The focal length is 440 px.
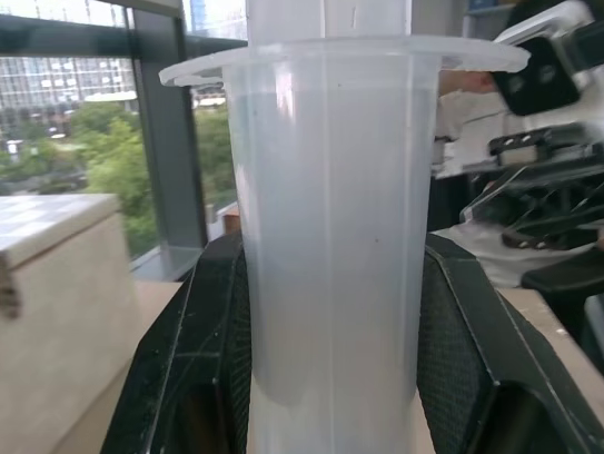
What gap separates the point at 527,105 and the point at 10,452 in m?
0.36

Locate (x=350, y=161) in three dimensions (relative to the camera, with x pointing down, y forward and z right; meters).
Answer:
(-0.010, 0.069, 0.008)

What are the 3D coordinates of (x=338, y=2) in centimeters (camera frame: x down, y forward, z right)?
(-3.6, 6.9, 0.6)

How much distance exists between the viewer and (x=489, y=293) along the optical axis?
2.70 inches

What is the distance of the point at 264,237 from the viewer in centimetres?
7.7

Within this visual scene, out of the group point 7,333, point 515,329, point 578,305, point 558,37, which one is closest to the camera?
point 515,329

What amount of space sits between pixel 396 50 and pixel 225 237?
0.05 m

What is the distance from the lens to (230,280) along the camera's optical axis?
74 millimetres

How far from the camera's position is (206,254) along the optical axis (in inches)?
3.18

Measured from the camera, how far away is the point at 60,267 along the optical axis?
1.064 feet

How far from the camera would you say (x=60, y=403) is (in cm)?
32.1

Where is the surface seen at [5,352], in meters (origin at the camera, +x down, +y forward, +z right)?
(0.081, 0.276, -0.192)

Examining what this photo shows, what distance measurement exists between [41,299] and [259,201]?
11.69 inches

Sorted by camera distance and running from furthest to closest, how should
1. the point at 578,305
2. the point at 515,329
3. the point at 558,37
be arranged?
the point at 578,305
the point at 558,37
the point at 515,329

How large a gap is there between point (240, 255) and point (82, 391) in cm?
33.3

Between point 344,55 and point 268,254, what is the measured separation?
3.5 centimetres

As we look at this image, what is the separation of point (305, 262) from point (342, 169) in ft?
0.06

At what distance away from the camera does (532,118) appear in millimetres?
206

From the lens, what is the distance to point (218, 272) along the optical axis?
76 millimetres

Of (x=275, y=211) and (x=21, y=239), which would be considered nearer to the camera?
(x=275, y=211)

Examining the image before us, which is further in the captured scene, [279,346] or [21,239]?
[21,239]

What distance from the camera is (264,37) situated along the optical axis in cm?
7.3

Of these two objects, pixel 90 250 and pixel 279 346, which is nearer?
pixel 279 346
